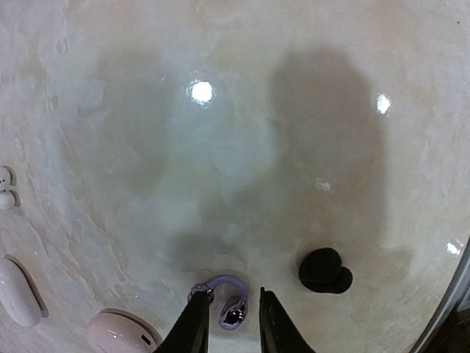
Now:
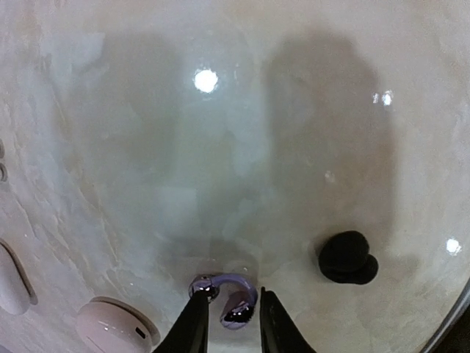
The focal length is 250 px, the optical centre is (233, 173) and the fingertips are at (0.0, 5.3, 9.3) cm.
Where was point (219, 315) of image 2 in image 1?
[217, 317]
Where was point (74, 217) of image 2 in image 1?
[84, 239]
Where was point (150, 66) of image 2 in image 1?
[148, 110]
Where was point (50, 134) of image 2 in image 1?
[60, 168]
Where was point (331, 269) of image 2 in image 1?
[309, 281]
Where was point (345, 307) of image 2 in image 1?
[327, 314]
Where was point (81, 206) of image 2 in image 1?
[91, 229]
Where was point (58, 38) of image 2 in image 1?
[62, 82]
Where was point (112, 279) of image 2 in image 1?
[119, 292]
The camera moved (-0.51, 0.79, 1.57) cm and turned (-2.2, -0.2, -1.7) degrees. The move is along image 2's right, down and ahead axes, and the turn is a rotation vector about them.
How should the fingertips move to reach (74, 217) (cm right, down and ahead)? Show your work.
In image 1: (84, 239)
Lens distortion: too large to triangulate
Estimated depth ≈ 10.4 cm
Right of the camera ≈ -7.7 cm
Down from the camera ≈ 2.2 cm
Offset = (right, down, depth) - fingertips = (-7.7, 2.2, 10.4) - (0.0, 5.3, 9.3) = (-7.7, -3.1, 1.1) cm
Would closing now pinch that exact spot? no
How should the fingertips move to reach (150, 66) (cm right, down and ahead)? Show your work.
In image 1: (148, 110)
Lens distortion: too large to triangulate
Estimated depth ≈ 7.9 cm
Right of the camera ≈ -2.9 cm
Down from the camera ≈ -3.7 cm
Offset = (right, down, depth) - fingertips = (-2.9, -3.7, 7.9) - (0.0, 5.3, 9.3) = (-2.9, -9.0, -1.4) cm
Would closing now pinch that exact spot? no
